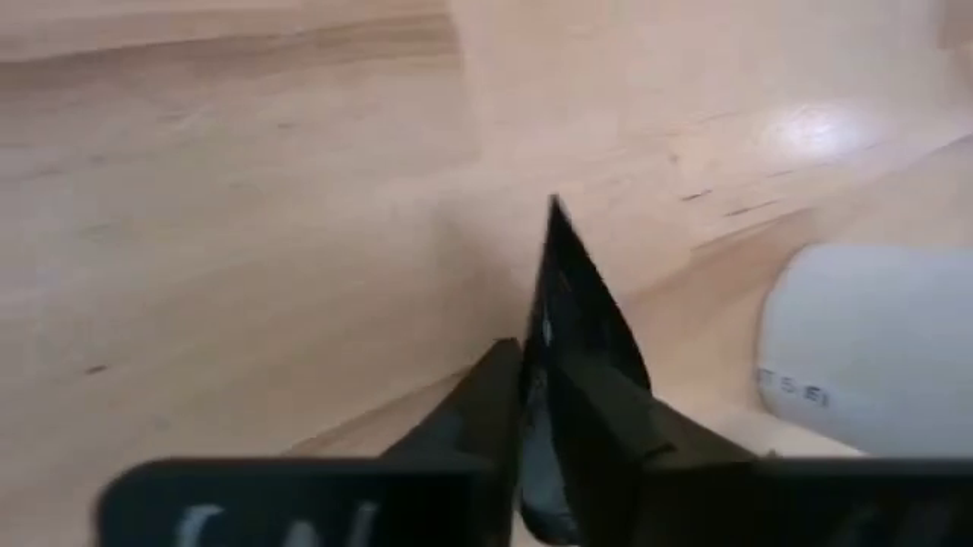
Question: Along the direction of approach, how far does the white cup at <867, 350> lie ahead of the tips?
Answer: Around 3.8 centimeters to go.

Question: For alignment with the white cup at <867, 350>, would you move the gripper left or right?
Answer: Right, judging by the image.

